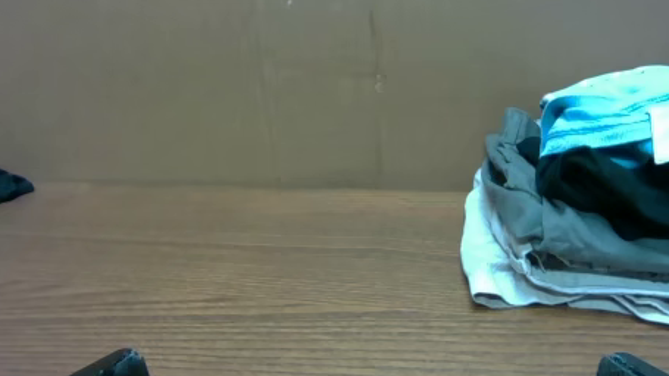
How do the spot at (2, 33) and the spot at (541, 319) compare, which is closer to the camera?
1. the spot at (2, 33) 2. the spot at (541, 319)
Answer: 2
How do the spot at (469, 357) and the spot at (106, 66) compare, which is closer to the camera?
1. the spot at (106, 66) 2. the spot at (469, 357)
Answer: 2
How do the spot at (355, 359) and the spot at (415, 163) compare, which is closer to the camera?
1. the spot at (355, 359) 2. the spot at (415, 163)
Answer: 1
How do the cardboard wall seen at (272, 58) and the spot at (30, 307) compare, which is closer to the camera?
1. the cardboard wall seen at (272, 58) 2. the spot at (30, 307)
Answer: 2
